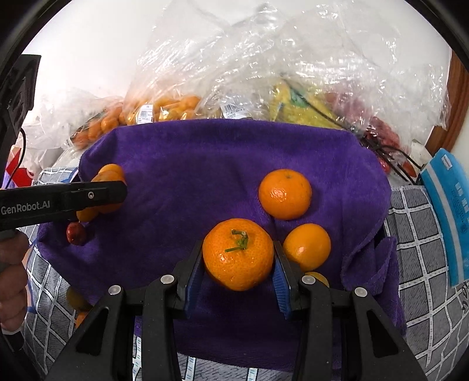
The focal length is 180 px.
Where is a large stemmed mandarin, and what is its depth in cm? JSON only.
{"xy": [236, 249], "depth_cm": 9.2}
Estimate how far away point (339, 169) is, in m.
0.16
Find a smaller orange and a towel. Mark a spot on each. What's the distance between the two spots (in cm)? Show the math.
Smaller orange: pixel (285, 192), depth: about 12.7 cm
Towel: pixel (193, 175), depth: about 18.3 cm
Offset across the image: about 8.3 cm
Depth offset = 18.3 - 12.7 = 5.6 cm
Distance = sqrt(offset across the image^2 + depth offset^2) = sqrt(8.3^2 + 5.6^2) = 10.0 cm
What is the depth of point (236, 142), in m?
0.20
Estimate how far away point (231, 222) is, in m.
0.11
